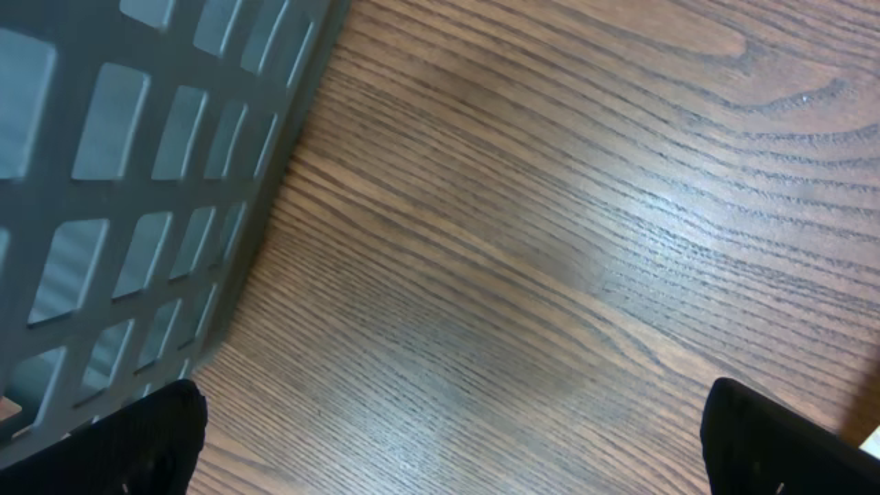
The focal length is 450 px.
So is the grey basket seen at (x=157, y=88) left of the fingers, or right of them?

The grey basket? left.

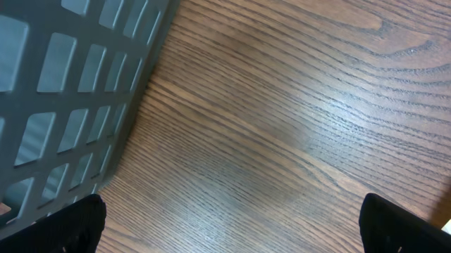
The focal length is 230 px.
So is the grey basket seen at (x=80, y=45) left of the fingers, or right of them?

The grey basket? left.

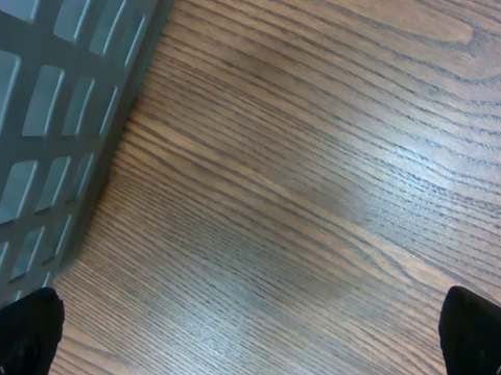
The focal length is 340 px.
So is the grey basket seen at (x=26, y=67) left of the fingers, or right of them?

The grey basket? left.

